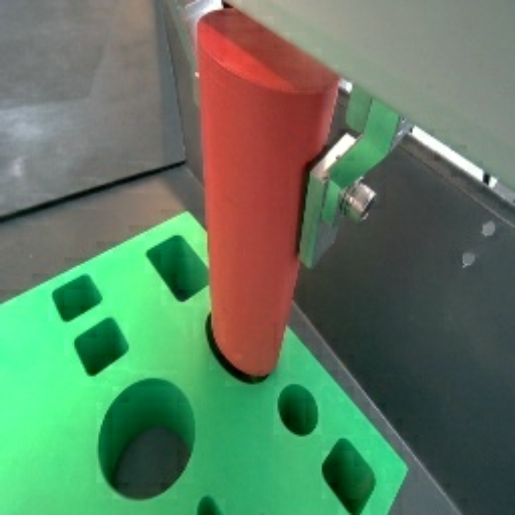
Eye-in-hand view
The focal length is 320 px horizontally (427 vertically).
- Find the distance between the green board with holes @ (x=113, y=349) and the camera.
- The green board with holes @ (x=113, y=349) is at a depth of 9.0 inches.
